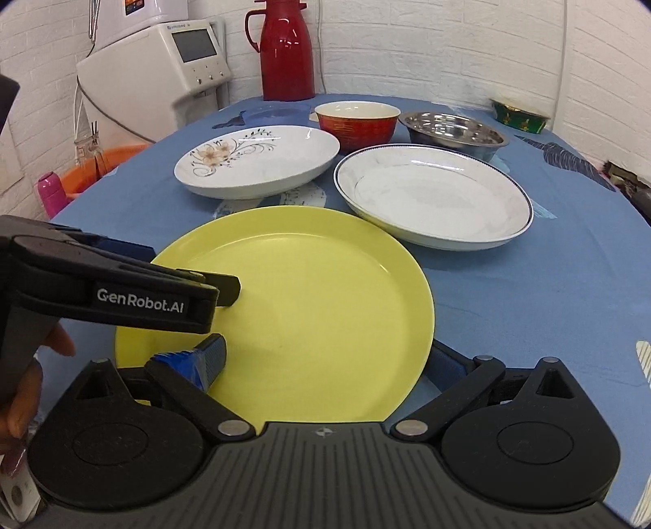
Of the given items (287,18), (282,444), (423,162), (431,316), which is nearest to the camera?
(282,444)

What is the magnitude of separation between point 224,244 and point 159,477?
19.4 centimetres

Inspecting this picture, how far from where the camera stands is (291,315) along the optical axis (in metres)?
0.174

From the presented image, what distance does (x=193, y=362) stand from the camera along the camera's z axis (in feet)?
0.324

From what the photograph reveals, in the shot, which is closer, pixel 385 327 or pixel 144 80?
pixel 385 327

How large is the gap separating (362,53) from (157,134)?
589mm

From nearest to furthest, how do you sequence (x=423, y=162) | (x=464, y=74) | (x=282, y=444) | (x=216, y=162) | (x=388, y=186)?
(x=282, y=444), (x=388, y=186), (x=423, y=162), (x=216, y=162), (x=464, y=74)

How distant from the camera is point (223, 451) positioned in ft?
0.156

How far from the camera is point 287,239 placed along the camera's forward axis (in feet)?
0.726

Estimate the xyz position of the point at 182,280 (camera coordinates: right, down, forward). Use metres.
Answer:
(-0.059, 0.006, 0.115)

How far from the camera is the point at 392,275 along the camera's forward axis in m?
0.185

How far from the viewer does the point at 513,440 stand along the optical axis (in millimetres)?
45

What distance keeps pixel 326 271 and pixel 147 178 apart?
31.0 centimetres

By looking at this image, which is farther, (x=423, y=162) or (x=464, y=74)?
(x=464, y=74)

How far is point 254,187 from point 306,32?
2.032 ft

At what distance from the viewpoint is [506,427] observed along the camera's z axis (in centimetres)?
4.9

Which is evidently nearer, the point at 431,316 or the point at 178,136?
the point at 431,316

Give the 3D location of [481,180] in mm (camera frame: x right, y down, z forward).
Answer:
(158, -87, 272)

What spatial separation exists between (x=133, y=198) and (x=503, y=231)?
1.270 feet

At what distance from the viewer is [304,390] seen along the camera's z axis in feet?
0.453

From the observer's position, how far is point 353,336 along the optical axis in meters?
0.159

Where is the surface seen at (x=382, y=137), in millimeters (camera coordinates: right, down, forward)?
(67, -151, 334)

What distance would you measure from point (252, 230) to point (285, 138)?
19.2 cm
